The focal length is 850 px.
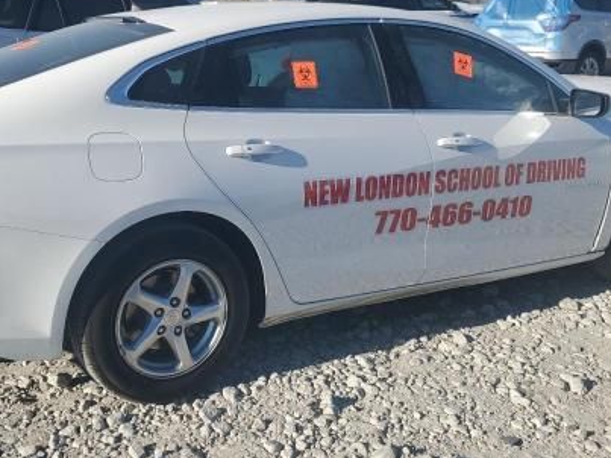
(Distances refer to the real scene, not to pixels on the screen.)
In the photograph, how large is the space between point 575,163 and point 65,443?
2841 millimetres

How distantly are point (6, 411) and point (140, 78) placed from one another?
1.43 meters

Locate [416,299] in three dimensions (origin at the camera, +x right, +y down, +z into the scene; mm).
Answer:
(594, 381, 4649)

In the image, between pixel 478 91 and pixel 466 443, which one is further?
pixel 478 91

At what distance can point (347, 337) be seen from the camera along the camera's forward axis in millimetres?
4131

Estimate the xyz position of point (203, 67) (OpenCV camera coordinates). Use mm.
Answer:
(-415, -659, 3436)

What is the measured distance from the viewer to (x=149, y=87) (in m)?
3.29

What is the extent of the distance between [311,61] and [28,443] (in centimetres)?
197

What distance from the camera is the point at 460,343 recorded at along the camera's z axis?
4.09 meters

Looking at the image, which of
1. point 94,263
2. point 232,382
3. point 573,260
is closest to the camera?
point 94,263

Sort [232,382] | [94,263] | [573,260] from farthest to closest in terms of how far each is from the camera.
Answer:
[573,260]
[232,382]
[94,263]

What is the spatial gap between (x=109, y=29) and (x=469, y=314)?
7.51 ft

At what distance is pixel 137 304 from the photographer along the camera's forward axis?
3.24 meters

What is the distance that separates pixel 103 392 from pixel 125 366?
32 cm

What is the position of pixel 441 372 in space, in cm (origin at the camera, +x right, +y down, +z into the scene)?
(60, 63, 381)

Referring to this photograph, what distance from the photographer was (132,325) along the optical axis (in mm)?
3331

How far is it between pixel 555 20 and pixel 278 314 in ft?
35.3

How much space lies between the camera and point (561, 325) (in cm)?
437

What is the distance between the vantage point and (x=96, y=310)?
10.2 feet

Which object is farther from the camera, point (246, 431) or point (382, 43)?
point (382, 43)

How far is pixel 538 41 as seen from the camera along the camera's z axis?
1322cm

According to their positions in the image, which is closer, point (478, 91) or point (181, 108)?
point (181, 108)

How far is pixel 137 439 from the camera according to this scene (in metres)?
3.17
